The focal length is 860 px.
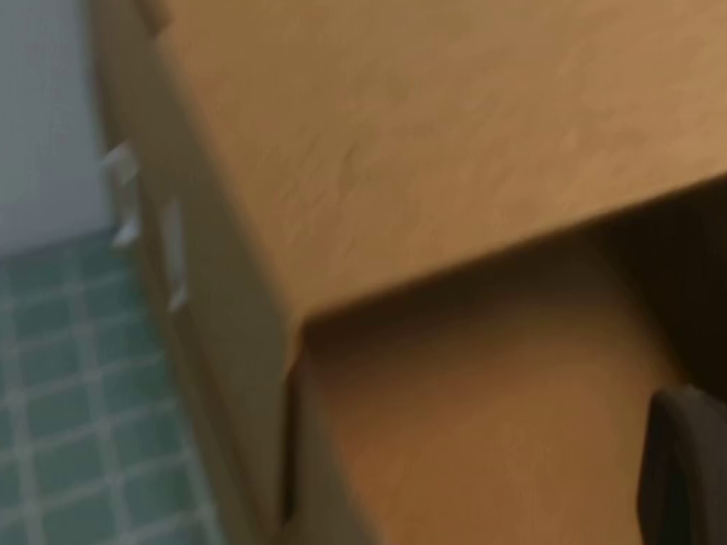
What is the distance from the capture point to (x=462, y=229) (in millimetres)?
293

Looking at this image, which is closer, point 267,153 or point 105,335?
point 267,153

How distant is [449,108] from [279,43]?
7.7cm

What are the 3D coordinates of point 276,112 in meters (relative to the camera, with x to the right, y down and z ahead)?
(-0.033, -0.060, 0.325)

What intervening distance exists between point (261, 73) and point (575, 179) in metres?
0.13

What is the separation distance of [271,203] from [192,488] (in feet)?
0.98

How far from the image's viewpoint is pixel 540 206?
0.30 metres

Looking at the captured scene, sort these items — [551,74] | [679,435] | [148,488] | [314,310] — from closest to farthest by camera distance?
[679,435] < [314,310] < [551,74] < [148,488]

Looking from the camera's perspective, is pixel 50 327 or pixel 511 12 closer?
pixel 511 12

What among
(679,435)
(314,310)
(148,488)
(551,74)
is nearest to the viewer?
(679,435)

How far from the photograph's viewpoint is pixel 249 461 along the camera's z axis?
398 millimetres

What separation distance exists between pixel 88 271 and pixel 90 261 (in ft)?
0.03

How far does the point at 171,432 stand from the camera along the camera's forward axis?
567 millimetres

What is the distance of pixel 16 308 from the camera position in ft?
2.07

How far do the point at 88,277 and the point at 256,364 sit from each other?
0.36 metres

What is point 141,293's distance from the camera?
2.110 ft

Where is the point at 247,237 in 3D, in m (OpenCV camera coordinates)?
(-0.039, -0.012, 0.292)

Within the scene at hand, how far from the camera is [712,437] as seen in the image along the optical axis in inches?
3.87

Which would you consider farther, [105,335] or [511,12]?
[105,335]

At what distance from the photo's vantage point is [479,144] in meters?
0.32

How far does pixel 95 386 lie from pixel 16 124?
0.610ft

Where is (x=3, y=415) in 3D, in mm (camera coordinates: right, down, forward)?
(-232, 92, 573)

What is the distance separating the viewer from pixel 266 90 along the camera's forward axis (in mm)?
334
